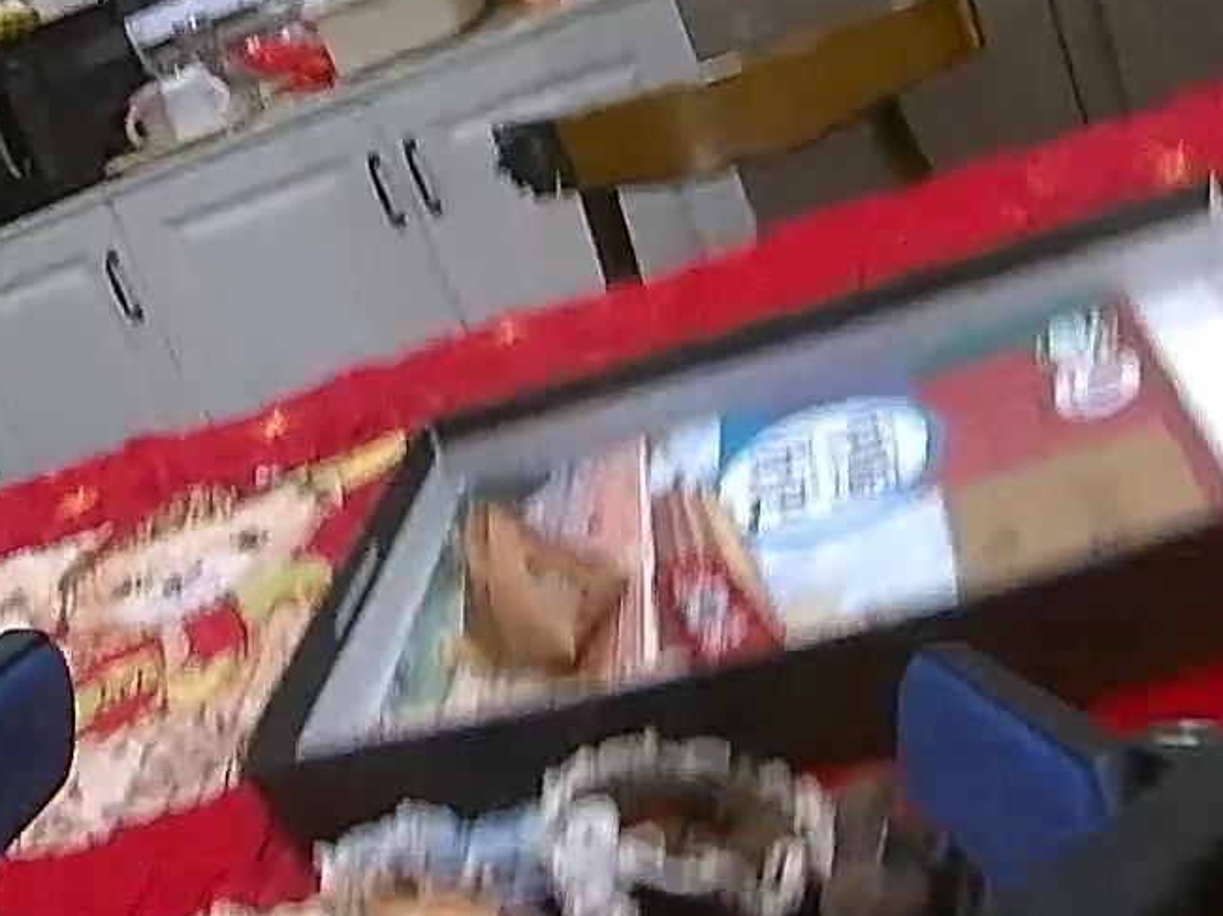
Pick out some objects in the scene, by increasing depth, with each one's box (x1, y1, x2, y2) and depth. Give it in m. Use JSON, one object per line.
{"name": "white cabinet", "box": [119, 107, 461, 418], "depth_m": 2.089}
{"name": "white mug", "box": [124, 62, 237, 149], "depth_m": 2.149}

